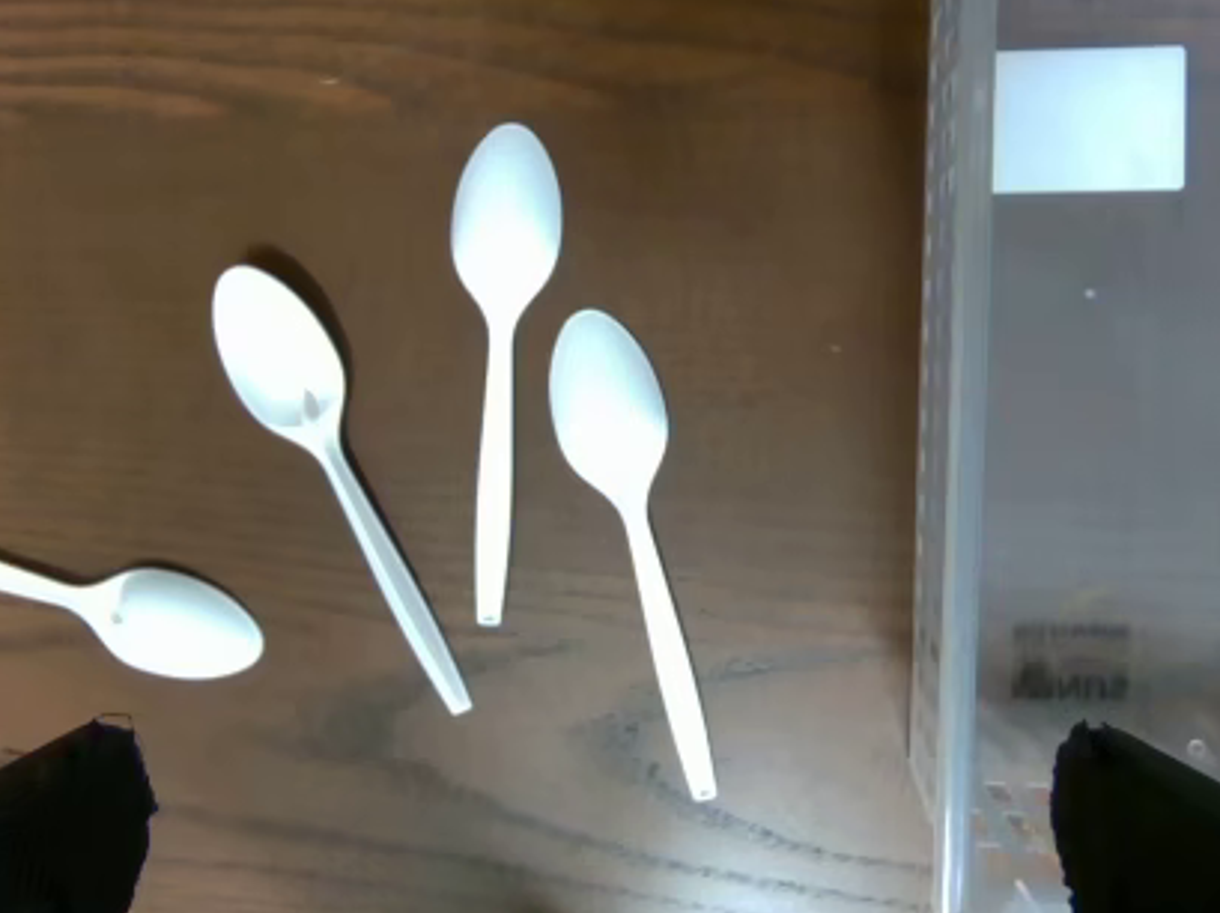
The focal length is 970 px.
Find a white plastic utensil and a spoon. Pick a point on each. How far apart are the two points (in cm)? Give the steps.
White plastic utensil: at (278, 356), depth ≈ 32.5 cm
Spoon: at (604, 389), depth ≈ 32.3 cm
Gap across the image ≈ 11.0 cm
Depth gap = 32.5 - 32.3 = 0.2 cm
Straight-line distance = √(gap across the image² + depth gap²) = √(11.0² + 0.2²) = 11.0 cm
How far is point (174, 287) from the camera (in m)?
0.340
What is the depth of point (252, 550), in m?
0.340
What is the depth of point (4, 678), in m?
0.352
